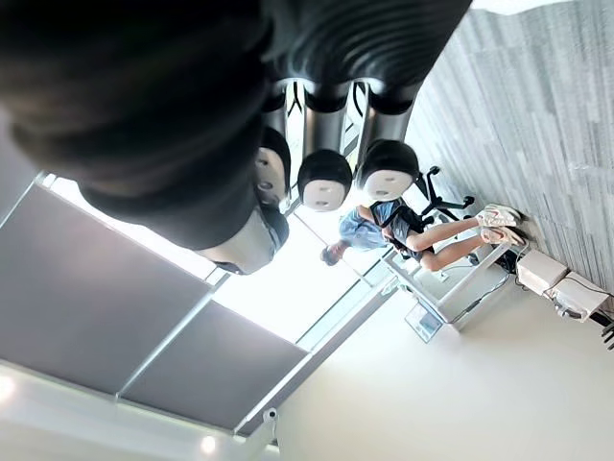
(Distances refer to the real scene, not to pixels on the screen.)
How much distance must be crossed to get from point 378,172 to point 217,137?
0.255 feet

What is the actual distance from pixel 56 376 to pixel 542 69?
3.144m

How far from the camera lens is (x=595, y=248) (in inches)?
51.25

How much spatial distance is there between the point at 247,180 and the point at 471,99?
144.1 centimetres

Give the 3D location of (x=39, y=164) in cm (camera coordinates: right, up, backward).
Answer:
(-5.5, 1.6, -6.1)

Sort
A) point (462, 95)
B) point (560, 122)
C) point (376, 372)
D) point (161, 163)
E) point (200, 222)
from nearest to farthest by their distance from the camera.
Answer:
point (161, 163) < point (200, 222) < point (560, 122) < point (462, 95) < point (376, 372)

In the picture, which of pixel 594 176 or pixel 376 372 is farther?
pixel 376 372

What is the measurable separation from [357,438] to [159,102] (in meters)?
2.496

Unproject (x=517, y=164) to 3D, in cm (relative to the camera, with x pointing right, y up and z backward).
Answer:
(97.2, 34.3, -128.8)

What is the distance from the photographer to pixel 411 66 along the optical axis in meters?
0.081

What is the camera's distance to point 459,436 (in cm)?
170.2

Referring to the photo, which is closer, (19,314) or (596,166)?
(596,166)

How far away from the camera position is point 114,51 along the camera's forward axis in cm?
4.5

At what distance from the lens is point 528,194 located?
54.59 inches

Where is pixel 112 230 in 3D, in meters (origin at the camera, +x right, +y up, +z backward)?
(-1.225, 0.070, -1.899)

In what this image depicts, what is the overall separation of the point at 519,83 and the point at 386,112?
1.211 metres

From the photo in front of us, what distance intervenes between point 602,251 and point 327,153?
1.783 m

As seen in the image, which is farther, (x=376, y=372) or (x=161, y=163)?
(x=376, y=372)

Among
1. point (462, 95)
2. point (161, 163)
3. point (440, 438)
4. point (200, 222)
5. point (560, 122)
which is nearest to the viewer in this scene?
point (161, 163)

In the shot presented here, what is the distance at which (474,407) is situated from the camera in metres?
1.732

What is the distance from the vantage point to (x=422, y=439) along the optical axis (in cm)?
180.4

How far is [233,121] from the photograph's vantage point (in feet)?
0.204

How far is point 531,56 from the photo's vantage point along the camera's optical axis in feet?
2.778
